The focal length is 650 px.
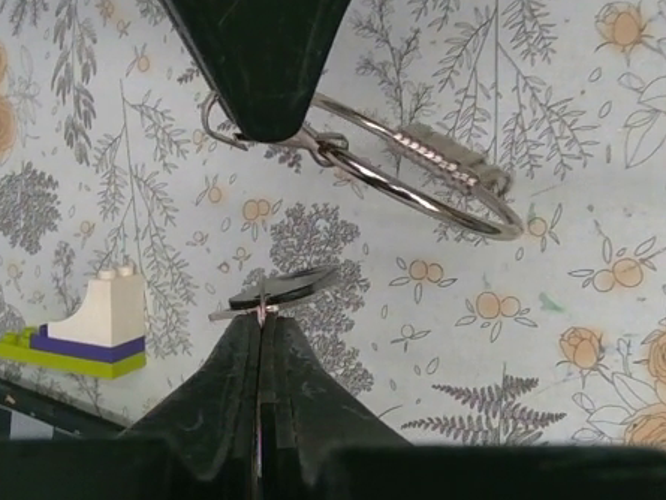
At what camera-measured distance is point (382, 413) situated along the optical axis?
0.34 m

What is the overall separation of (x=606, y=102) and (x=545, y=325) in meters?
0.10

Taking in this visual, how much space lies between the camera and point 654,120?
0.917 ft

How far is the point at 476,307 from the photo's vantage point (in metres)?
0.31

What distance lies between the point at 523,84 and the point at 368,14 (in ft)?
0.27

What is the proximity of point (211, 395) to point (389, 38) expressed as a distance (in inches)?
10.17

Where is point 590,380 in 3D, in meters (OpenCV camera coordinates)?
(0.115, 0.059, 0.300)

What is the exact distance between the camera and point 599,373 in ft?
0.98

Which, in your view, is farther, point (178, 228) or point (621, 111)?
point (178, 228)

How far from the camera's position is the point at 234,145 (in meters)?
0.35

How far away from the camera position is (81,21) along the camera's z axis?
375mm

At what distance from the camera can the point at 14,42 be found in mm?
395

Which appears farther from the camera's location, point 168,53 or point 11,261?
point 11,261

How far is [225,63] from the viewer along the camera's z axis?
0.394 ft

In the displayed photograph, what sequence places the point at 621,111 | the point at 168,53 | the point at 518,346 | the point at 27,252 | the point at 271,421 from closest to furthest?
the point at 271,421 → the point at 621,111 → the point at 518,346 → the point at 168,53 → the point at 27,252

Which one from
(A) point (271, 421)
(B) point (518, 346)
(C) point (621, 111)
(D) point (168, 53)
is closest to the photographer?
(A) point (271, 421)

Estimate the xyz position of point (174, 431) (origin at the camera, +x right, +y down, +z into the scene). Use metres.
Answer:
(-0.019, 0.022, 0.077)

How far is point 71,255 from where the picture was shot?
15.63 inches

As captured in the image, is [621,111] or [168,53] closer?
[621,111]

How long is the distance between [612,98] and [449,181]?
76 mm

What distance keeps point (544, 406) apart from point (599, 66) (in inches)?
6.06

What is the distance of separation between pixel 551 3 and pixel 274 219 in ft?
0.55

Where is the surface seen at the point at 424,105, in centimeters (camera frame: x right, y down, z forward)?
(4.3, -6.9, 31.2)
